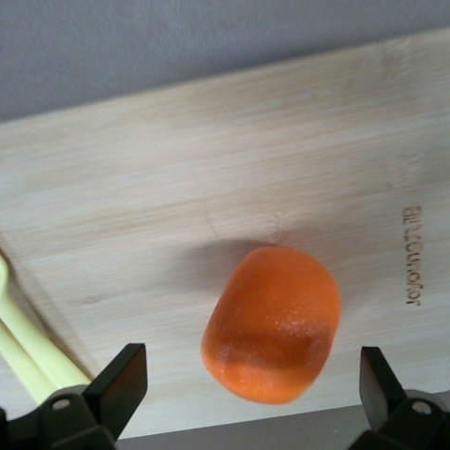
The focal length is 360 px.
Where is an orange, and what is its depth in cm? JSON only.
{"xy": [272, 325], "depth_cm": 15.5}
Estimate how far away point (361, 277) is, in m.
0.22
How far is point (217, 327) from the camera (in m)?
0.16
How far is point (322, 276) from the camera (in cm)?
17.9
